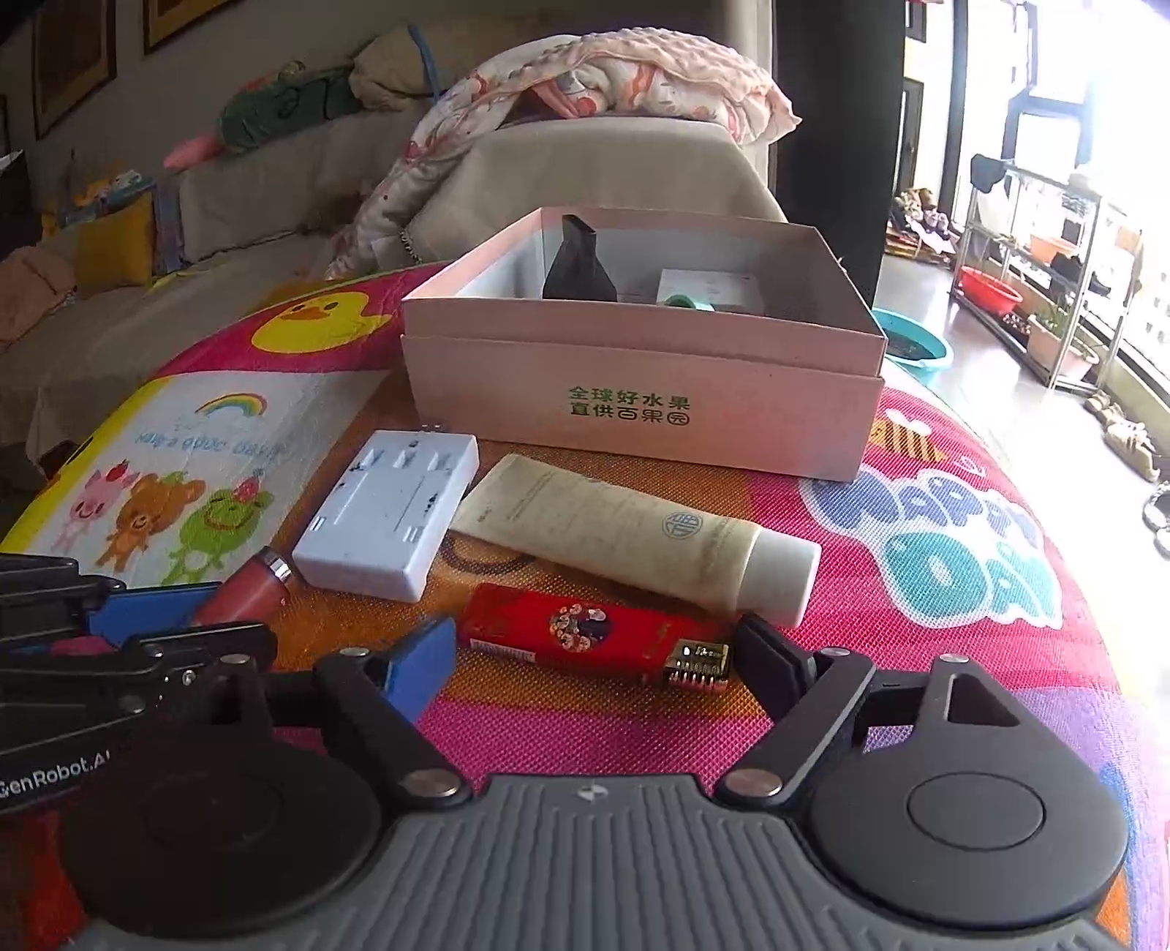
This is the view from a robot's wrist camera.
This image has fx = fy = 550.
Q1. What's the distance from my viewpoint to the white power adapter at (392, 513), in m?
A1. 0.183 m

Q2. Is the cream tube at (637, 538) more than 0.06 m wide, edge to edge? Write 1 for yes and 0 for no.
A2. 0

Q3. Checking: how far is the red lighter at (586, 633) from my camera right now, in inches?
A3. 6.1 in

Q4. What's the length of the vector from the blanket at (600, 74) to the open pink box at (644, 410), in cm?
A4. 41.4 cm

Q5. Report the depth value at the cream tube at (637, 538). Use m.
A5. 0.168 m

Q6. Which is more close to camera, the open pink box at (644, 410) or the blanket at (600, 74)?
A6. the open pink box

